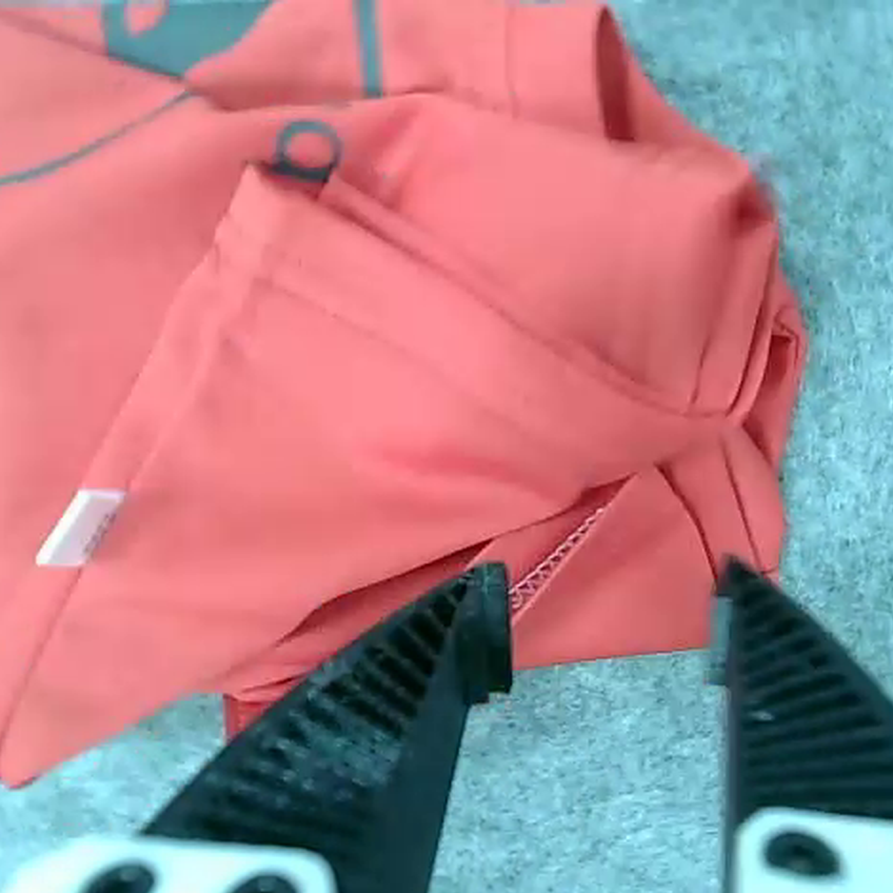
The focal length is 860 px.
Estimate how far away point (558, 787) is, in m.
0.221
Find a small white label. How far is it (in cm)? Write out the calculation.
Location: (79, 528)
Edge pixels: (55, 566), (106, 490)
Span in pixels = √((106 - 55)² + (566 - 490)²) = 92 px
Physical span ≈ 2.0 cm
Depth = focal length × physical span / span in pixels = 860 × 2.0 / 92 = 18.7 cm
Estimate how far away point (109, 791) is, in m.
0.209
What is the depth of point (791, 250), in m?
0.204
